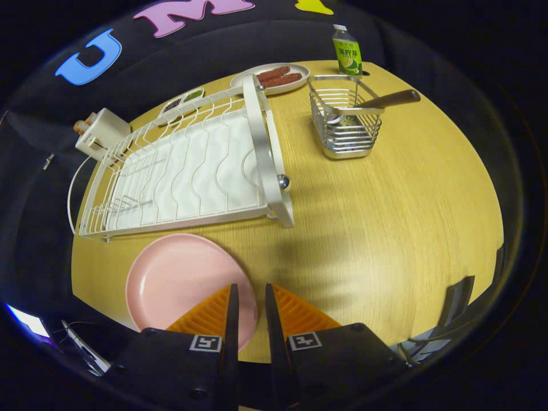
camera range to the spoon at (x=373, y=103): 14.1cm
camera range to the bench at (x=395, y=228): 18.7cm
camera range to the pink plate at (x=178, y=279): 20.6cm
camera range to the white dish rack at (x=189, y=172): 29.1cm
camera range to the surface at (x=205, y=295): 19.1cm
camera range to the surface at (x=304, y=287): 18.5cm
